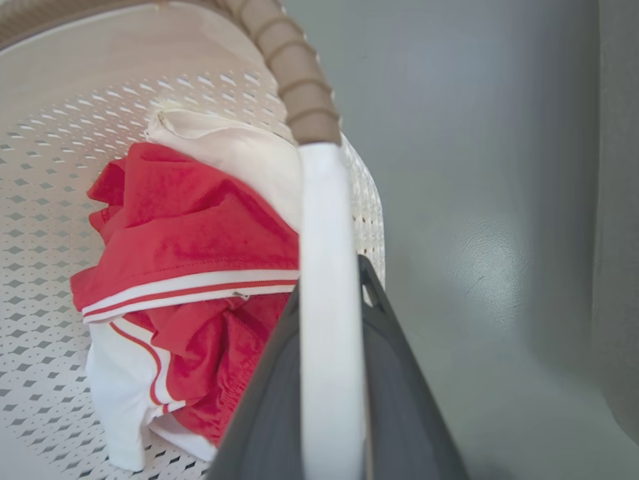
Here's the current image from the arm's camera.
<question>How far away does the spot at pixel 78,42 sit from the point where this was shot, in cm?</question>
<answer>13.3 cm or so.</answer>
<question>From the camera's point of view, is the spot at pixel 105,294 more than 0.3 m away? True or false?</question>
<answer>false</answer>
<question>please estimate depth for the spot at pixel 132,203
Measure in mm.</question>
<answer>It's roughly 178 mm from the lens.</answer>
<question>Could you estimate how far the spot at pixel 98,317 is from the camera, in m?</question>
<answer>0.179 m or so.</answer>
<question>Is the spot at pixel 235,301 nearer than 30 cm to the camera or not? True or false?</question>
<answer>true</answer>
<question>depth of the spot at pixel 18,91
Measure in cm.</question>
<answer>The spot at pixel 18,91 sits about 16.0 cm away.</answer>
